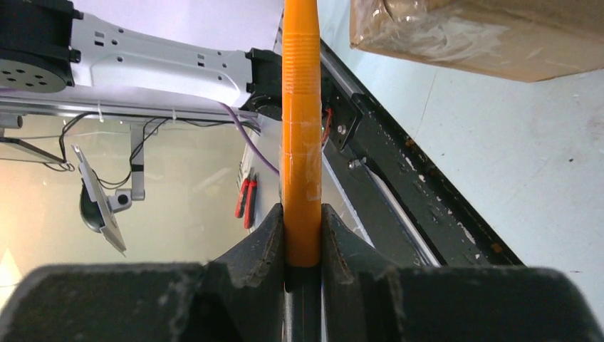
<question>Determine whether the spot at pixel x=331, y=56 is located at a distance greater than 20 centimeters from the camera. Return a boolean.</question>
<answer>true</answer>
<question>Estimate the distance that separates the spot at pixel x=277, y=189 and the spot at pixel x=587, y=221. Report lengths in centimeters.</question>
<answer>57.1</answer>
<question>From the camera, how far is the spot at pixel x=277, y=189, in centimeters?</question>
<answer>71.7</answer>
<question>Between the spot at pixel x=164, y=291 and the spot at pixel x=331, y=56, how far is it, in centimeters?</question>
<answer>52.3</answer>
